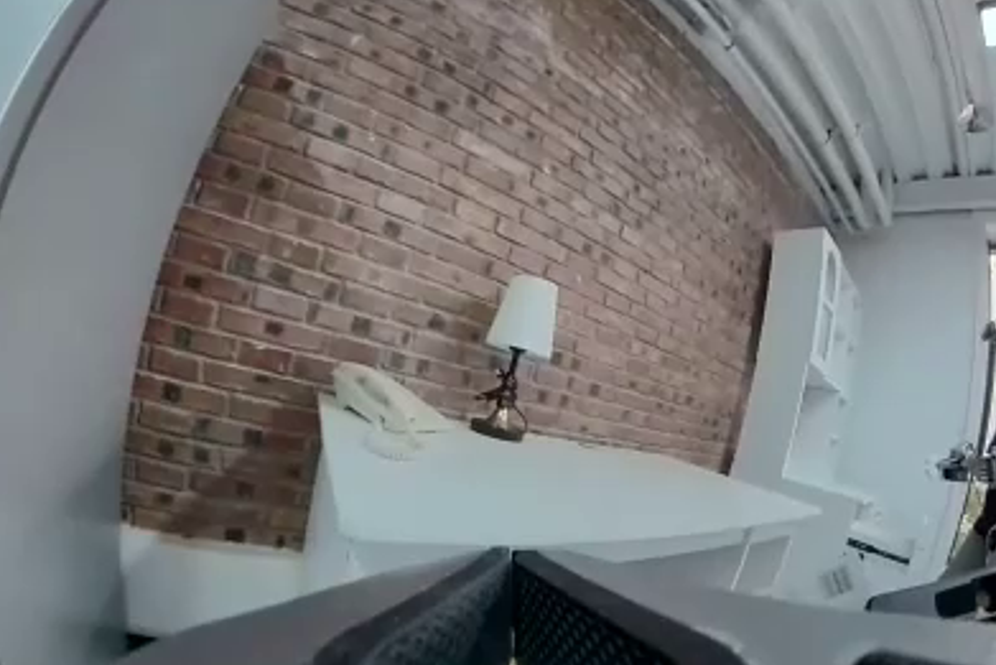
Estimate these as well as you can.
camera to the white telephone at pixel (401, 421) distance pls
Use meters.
approximately 0.618 m
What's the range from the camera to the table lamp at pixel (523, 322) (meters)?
approximately 0.840 m
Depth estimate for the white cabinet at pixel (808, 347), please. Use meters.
approximately 1.369 m
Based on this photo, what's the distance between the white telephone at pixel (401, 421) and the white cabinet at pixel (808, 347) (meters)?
approximately 1.660 m
